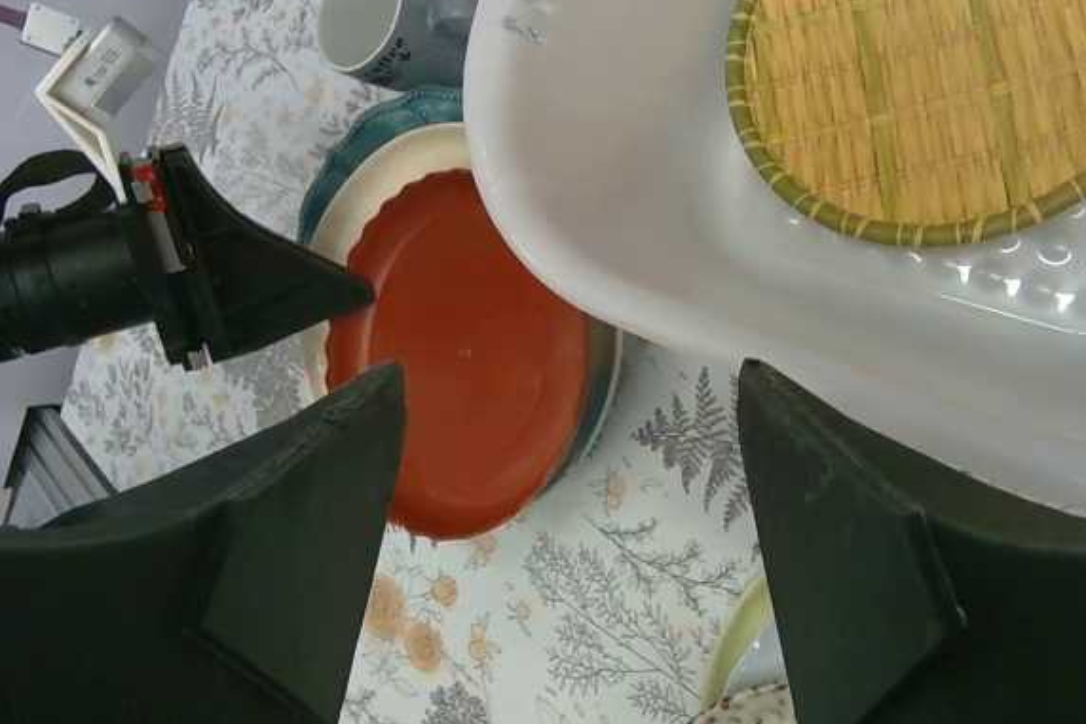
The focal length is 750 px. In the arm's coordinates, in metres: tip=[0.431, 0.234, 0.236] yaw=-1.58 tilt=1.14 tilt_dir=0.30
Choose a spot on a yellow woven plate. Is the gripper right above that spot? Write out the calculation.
Yellow woven plate: pixel (954, 56)
Spot straight below the gripper: (840, 395)
Gap right in the picture: about 0.056 m
Gap up in the picture: about 0.138 m
Picture right, in the arm's axes = (cos(yaw), sin(yaw)) = (cos(-1.58), sin(-1.58)) = (-0.009, -1.000)
Picture up, in the arm's axes = (-sin(yaw), cos(yaw)) = (1.000, -0.009)
Move = gap right * picture right + gap up * picture up = 0.056 * (-0.009, -1.000) + 0.138 * (1.000, -0.009) = (0.137, -0.057) m
Goal = tip + move = (0.431, 0.234) + (0.137, -0.057) = (0.568, 0.177) m
Distance to move = sqrt(0.137^2 + (-0.057)^2) = 0.148 m
Lined up (within 0.02 m)? 0.148 >= 0.02, so no
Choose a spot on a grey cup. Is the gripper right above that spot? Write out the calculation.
Grey cup: pixel (390, 31)
Spot straight below the gripper: (840, 395)
Gap right in the picture: about -0.197 m
Gap up in the picture: about 0.186 m
Picture right, in the arm's axes = (cos(yaw), sin(yaw)) = (cos(-1.58), sin(-1.58)) = (-0.009, -1.000)
Picture up, in the arm's axes = (-sin(yaw), cos(yaw)) = (1.000, -0.009)
Move = gap right * picture right + gap up * picture up = -0.197 * (-0.009, -1.000) + 0.186 * (1.000, -0.009) = (0.188, 0.195) m
Goal = tip + move = (0.431, 0.234) + (0.188, 0.195) = (0.619, 0.429) m
Distance to move = sqrt(0.188^2 + 0.195^2) = 0.271 m
Lined up (within 0.02 m)? 0.271 >= 0.02, so no
